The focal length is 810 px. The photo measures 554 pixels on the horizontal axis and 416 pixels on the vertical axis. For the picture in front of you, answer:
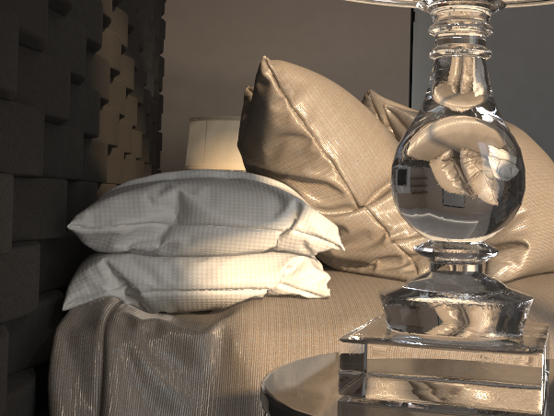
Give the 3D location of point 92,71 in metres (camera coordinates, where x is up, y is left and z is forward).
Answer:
(0.31, 0.42, 1.91)

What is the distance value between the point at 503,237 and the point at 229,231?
58 cm

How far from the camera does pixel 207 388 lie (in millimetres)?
1252

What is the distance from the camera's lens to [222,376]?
4.12 feet

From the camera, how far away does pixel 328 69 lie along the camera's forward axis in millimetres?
4625

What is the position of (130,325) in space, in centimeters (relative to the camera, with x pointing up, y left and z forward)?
(-18, 22, 127)

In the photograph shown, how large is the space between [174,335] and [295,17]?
141 inches

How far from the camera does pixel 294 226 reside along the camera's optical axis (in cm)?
141

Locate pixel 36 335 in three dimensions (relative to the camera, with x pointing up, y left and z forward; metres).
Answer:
(-0.20, 0.38, 1.34)

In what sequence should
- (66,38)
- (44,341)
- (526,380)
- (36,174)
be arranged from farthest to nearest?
1. (66,38)
2. (44,341)
3. (36,174)
4. (526,380)

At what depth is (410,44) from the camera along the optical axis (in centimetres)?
470

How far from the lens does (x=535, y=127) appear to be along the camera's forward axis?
4.77 m

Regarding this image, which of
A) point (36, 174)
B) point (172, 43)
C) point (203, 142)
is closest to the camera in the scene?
point (36, 174)

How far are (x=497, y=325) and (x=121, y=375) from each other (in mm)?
695

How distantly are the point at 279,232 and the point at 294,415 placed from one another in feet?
2.51

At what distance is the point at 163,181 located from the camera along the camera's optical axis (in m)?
1.45

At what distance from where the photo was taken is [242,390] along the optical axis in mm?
1237

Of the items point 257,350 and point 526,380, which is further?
point 257,350

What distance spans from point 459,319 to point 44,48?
2.90 ft

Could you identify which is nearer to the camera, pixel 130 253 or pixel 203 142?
pixel 130 253

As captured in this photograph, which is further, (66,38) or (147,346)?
(66,38)

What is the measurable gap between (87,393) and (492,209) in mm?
742

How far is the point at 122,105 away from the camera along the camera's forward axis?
239 cm
